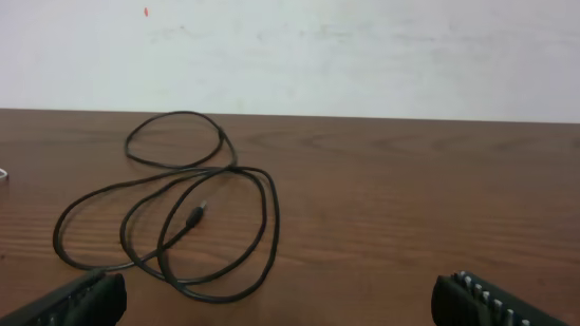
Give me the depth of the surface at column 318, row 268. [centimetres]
About 31.6 centimetres.

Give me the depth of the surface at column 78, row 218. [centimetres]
About 35.9 centimetres.

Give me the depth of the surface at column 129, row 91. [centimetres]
About 59.3 centimetres.

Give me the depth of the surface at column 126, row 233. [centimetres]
About 34.4 centimetres.

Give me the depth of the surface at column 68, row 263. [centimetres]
About 30.5 centimetres.

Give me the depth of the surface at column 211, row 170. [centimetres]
About 45.3 centimetres.

